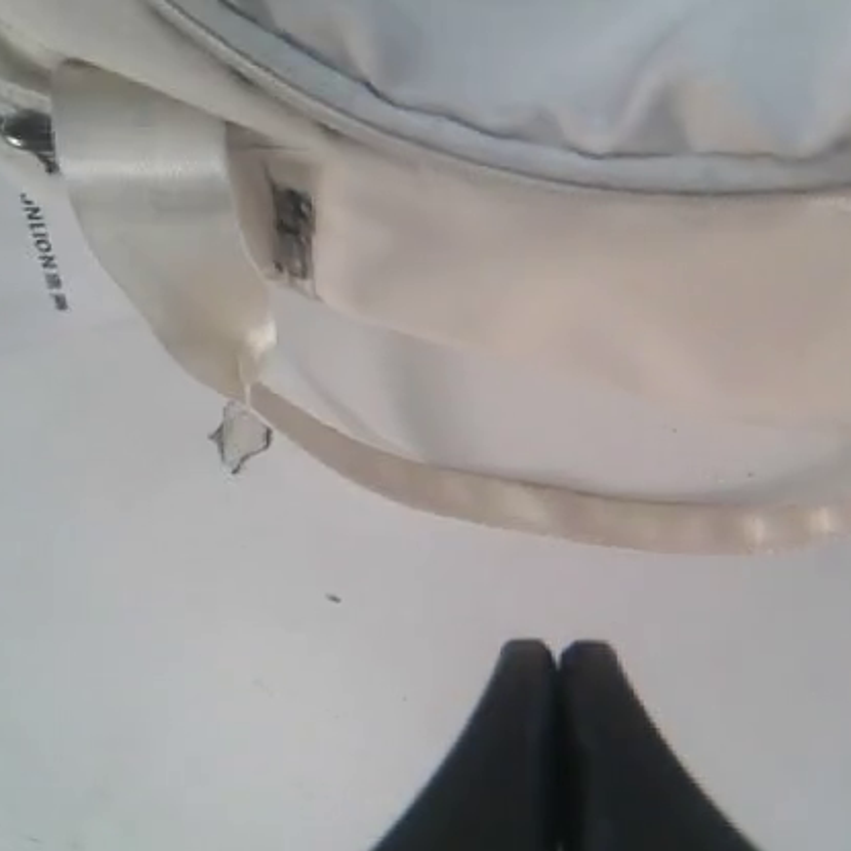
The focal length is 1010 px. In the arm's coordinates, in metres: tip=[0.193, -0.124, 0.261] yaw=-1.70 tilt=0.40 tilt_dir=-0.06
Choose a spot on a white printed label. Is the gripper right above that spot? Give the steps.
White printed label: pixel (31, 259)
Going straight down, the gripper lands at: (563, 561)
Gap right in the image ≈ -0.198 m
Gap up in the image ≈ 0.111 m
Image right, in the arm's axes = (cos(yaw), sin(yaw)) = (cos(-1.70), sin(-1.70)) = (-0.129, -0.992)
Image up, in the arm's axes = (-sin(yaw), cos(yaw)) = (0.992, -0.129)
Move = gap right × image right + gap up × image up = -0.198 × (-0.129, -0.992) + 0.111 × (0.992, -0.129) = (0.136, 0.182) m
New position = tip + move = (0.193, -0.124) + (0.136, 0.182) = (0.329, 0.058) m
Distance to move = √(0.136² + 0.182²) = 0.227 m
Lined up (within 0.02 m)? 0.227 ≥ 0.02, so no
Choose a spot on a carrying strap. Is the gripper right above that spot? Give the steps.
Carrying strap: pixel (566, 511)
Going straight down, the gripper lands at: (563, 561)
Gap right in the image ≈ 0.002 m
Gap up in the image ≈ 0.018 m
Image right, in the arm's axes = (cos(yaw), sin(yaw)) = (cos(-1.70), sin(-1.70)) = (-0.129, -0.992)
Image up, in the arm's axes = (-sin(yaw), cos(yaw)) = (0.992, -0.129)
Move = gap right × image right + gap up × image up = 0.002 × (-0.129, -0.992) + 0.018 × (0.992, -0.129) = (0.018, -0.004) m
New position = tip + move = (0.193, -0.124) + (0.018, -0.004) = (0.211, -0.128) m
Distance to move = √(0.018² + (-0.004)²) = 0.018 m
Lined up (within 0.02 m)? 0.018 < 0.02, so yes
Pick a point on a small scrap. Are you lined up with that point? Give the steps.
Small scrap: pixel (240, 437)
Going straight down, the gripper lands at: (563, 561)
Gap right in the image ≈ -0.119 m
Gap up in the image ≈ 0.045 m
Image right, in the arm's axes = (cos(yaw), sin(yaw)) = (cos(-1.70), sin(-1.70)) = (-0.129, -0.992)
Image up, in the arm's axes = (-sin(yaw), cos(yaw)) = (0.992, -0.129)
Move = gap right × image right + gap up × image up = -0.119 × (-0.129, -0.992) + 0.045 × (0.992, -0.129) = (0.060, 0.112) m
New position = tip + move = (0.193, -0.124) + (0.060, 0.112) = (0.253, -0.012) m
Distance to move = √(0.060² + 0.112²) = 0.127 m
Lined up (within 0.02 m)? 0.127 ≥ 0.02, so no
